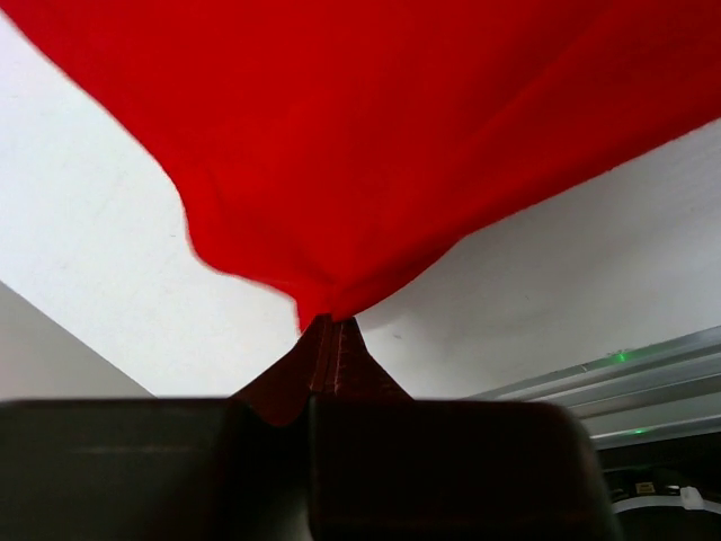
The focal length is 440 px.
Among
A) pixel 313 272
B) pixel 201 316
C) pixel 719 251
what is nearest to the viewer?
pixel 719 251

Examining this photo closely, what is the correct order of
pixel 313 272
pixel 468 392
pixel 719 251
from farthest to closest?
pixel 468 392, pixel 313 272, pixel 719 251

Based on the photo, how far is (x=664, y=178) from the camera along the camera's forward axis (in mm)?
120

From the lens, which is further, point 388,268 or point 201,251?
point 201,251

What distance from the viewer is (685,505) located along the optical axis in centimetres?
16.9

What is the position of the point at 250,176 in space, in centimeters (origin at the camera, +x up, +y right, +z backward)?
(3.6, -3.7, -16.1)

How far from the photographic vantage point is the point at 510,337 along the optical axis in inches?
6.85

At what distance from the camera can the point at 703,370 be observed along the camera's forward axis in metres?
0.154

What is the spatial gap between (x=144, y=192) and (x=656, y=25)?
18.3 cm

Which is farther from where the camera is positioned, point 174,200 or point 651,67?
point 174,200

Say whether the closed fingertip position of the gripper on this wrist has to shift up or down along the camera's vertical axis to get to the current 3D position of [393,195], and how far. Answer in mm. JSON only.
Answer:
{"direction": "up", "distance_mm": 43}

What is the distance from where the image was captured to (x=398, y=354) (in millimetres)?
202

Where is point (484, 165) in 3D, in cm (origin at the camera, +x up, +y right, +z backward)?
(3.2, 3.9, -12.8)

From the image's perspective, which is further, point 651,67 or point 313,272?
point 313,272

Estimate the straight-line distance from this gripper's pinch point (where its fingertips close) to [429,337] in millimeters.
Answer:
56

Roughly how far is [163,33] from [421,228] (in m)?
0.102

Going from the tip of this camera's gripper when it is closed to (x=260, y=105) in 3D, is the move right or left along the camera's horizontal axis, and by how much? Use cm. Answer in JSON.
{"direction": "left", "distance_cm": 2.4}

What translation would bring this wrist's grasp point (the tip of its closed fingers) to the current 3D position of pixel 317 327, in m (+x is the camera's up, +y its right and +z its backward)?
(0.002, -0.005, 0.021)

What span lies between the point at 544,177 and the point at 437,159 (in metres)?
0.031

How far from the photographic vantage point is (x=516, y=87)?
0.376ft

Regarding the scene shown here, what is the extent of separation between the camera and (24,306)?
0.972 ft

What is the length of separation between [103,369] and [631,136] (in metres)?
0.343

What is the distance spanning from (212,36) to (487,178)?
0.093 metres

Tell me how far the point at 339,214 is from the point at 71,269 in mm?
180

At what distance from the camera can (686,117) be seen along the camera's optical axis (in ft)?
0.349

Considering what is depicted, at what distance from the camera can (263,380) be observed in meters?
0.090

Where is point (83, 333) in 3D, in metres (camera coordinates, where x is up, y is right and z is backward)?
(-0.039, -0.179, -0.294)
